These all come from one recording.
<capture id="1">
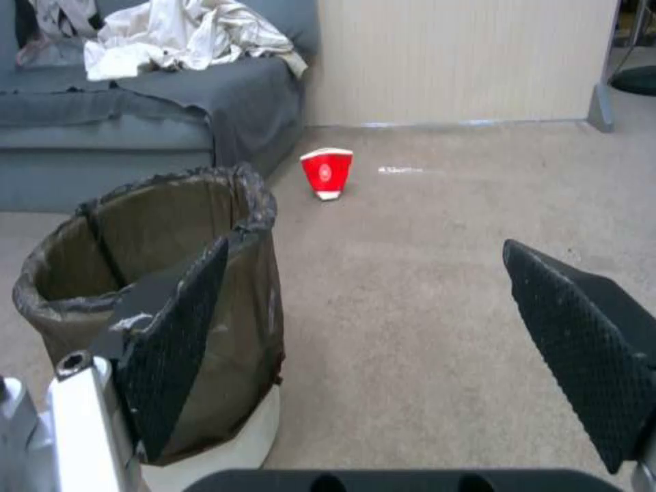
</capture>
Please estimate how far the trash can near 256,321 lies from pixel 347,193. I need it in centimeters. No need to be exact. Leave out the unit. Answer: 68
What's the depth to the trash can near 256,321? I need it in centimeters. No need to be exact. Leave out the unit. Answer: 37
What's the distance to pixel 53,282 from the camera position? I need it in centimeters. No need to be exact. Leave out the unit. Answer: 34
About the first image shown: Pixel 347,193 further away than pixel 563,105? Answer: No.
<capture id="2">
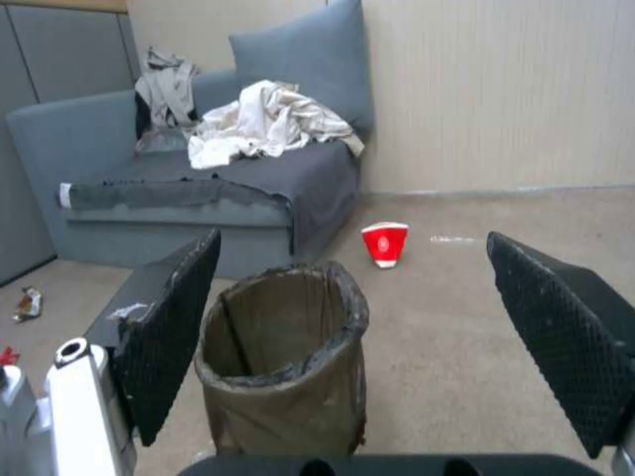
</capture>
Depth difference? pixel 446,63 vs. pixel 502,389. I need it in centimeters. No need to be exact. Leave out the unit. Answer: 72
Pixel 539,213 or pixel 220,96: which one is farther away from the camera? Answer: pixel 220,96
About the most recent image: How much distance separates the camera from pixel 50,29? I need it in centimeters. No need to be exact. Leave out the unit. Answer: 156
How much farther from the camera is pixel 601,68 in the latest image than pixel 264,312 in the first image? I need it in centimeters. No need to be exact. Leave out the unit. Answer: 80
